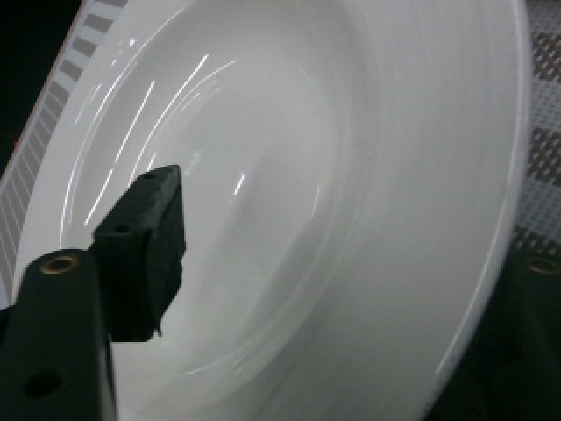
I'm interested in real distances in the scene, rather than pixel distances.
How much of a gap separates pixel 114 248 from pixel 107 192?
119 mm

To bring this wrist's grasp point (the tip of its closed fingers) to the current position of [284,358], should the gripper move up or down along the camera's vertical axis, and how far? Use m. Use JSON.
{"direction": "down", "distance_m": 0.032}

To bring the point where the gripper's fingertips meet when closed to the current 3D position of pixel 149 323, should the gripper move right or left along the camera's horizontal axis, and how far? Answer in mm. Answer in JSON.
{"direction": "left", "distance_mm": 30}

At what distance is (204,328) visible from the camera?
12.9 cm

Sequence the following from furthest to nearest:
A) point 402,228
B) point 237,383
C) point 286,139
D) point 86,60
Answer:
point 86,60
point 286,139
point 237,383
point 402,228

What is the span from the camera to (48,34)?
1.399 meters

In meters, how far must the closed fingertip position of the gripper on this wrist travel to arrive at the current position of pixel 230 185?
0.039

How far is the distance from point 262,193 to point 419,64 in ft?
0.218

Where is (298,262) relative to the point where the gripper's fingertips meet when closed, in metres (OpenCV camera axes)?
(0.003, 0.013, 0.000)

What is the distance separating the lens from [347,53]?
104 millimetres

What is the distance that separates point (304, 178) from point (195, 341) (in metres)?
0.067

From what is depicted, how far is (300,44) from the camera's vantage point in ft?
0.414

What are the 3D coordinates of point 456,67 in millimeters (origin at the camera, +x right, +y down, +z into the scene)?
(33, -27, 74)

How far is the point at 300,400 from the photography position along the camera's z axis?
78 mm

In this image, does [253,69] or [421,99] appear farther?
[253,69]

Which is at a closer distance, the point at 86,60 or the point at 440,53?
the point at 440,53

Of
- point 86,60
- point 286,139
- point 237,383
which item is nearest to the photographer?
point 237,383

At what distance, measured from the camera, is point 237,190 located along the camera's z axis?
140 millimetres

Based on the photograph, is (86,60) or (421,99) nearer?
(421,99)

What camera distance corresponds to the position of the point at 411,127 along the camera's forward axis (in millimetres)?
80

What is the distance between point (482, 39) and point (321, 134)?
0.054 meters

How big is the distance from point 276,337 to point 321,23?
0.297 feet

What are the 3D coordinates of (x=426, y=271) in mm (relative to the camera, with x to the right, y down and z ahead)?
(25, 10, 67)

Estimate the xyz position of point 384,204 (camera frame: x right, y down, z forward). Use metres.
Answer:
(0.021, -0.001, 0.080)

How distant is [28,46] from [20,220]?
4.800 feet

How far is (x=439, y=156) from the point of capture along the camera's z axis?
7.2cm

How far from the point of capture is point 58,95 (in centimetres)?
31.8
